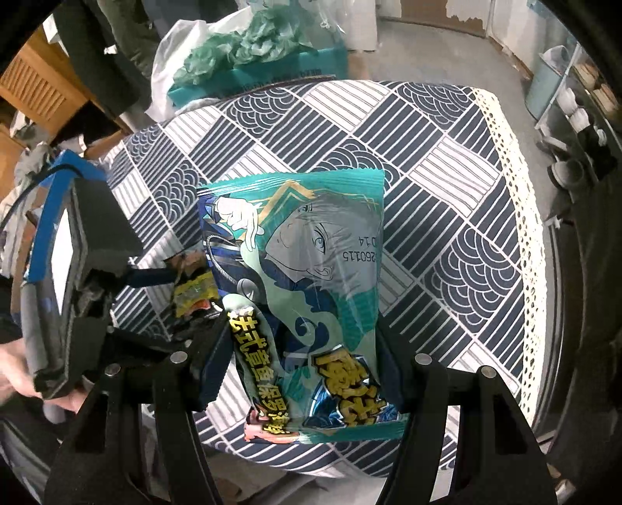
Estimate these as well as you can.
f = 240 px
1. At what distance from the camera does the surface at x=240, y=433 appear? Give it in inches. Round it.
Roughly 6 in from the viewpoint.
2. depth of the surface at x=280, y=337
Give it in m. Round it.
It's 0.10 m away.
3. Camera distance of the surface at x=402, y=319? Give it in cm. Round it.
Around 18 cm.
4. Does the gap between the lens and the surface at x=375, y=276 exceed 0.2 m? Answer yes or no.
No
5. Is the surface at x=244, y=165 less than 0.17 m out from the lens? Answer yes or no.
No
